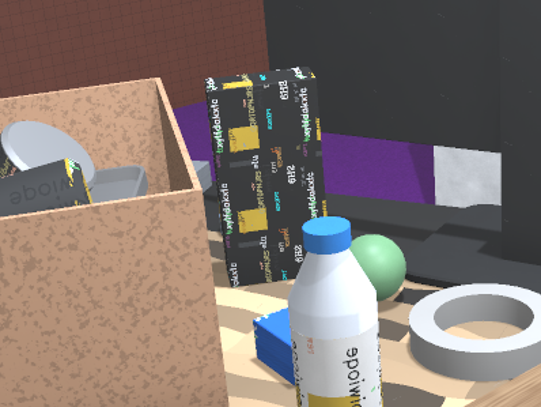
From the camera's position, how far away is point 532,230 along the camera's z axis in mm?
988

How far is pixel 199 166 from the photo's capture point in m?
1.255

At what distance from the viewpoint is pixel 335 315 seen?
2.367 feet

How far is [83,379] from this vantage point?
817 mm

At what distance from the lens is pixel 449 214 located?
114.5cm

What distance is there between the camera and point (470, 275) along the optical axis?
0.990 metres

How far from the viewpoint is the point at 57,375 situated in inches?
31.98

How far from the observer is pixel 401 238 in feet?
3.611
